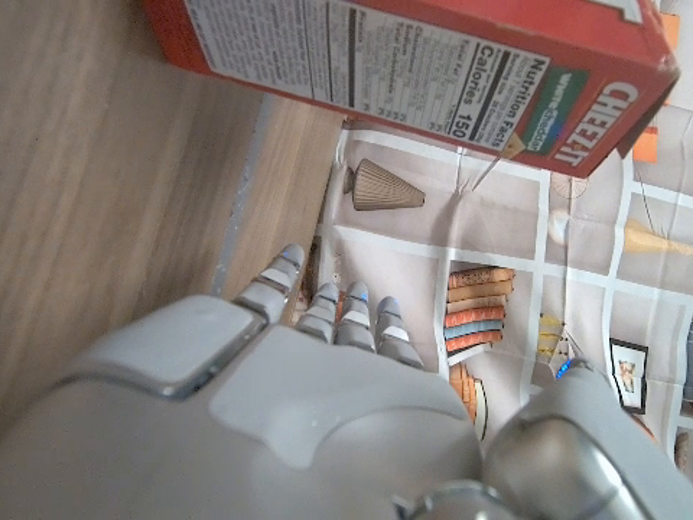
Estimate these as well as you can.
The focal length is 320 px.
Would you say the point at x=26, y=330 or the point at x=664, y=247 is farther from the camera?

the point at x=664, y=247

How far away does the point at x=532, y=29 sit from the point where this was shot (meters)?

0.096 metres

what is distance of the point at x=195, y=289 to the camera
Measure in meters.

0.219 metres

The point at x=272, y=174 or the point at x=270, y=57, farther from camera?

the point at x=272, y=174

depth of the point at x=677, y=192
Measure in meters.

0.483 metres

